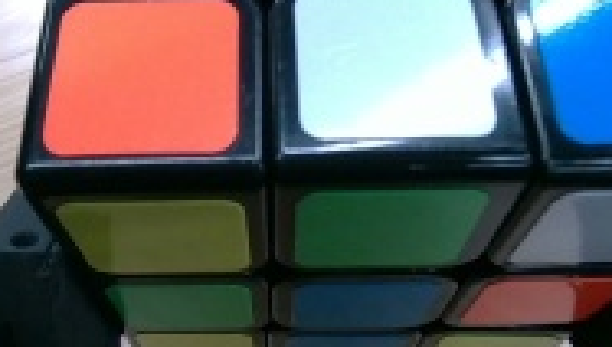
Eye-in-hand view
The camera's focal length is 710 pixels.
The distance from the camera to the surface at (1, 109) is 18 cm.
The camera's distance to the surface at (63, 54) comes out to 6 cm.
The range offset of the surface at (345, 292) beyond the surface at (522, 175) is 2 cm.
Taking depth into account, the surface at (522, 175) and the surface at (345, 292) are 3 cm apart.
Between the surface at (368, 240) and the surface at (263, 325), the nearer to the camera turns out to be the surface at (368, 240).
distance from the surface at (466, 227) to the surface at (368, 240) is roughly 1 cm
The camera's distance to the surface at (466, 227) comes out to 7 cm.
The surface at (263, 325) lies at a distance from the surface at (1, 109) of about 12 cm.
